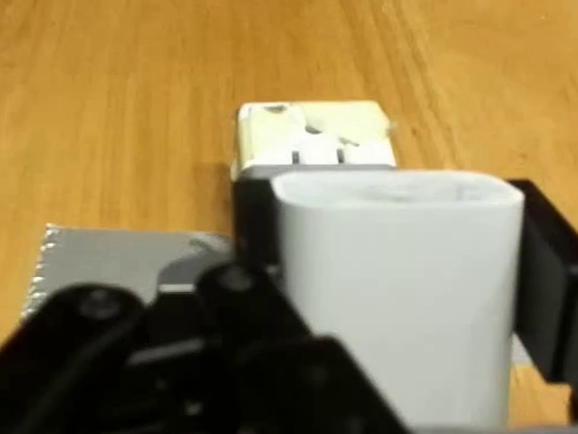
I'm trying to figure out how much farther back the surface at <466, 52> is than the surface at <345, 402>. Any idea? Roughly is fine.
around 242 mm
Answer this for the image: the surface at <177, 162> closer to the camera than the surface at <435, 267>?
no
How far away from the viewer does the surface at <428, 322> sit? Roughly is fine.
around 145 mm
How far is the surface at <406, 112> away from the surface at <466, 52>? Roughly is fine.
around 49 mm
